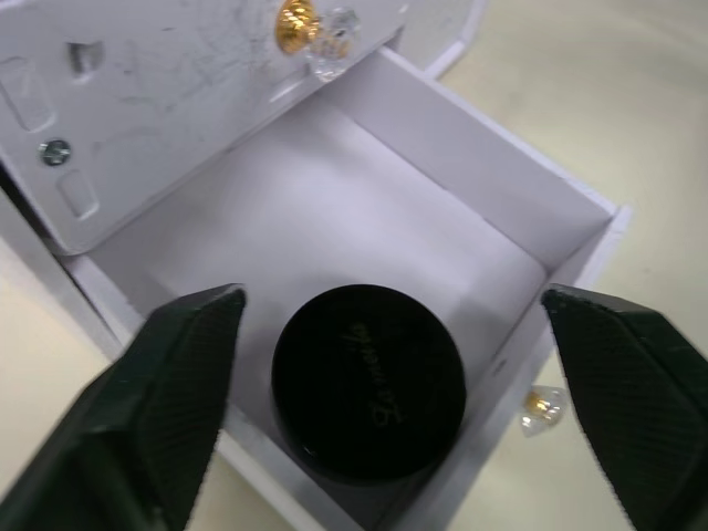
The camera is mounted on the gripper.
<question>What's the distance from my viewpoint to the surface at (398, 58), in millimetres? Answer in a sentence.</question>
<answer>The camera is separated from the surface at (398, 58) by 173 mm.</answer>
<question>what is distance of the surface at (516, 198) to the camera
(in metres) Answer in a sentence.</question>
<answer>Seen from the camera, the surface at (516, 198) lies at a depth of 0.172 m.</answer>
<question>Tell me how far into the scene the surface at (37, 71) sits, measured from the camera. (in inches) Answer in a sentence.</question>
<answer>The distance from the camera to the surface at (37, 71) is 2.8 in.</answer>
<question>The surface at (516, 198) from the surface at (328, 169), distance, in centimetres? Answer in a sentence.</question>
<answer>A string stretched from the surface at (516, 198) to the surface at (328, 169) would measure 7.9 cm.</answer>
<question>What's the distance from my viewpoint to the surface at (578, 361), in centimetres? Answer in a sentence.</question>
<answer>Measured from the camera, the surface at (578, 361) is 8.6 cm away.</answer>
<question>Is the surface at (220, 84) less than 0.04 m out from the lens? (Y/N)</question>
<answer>N</answer>
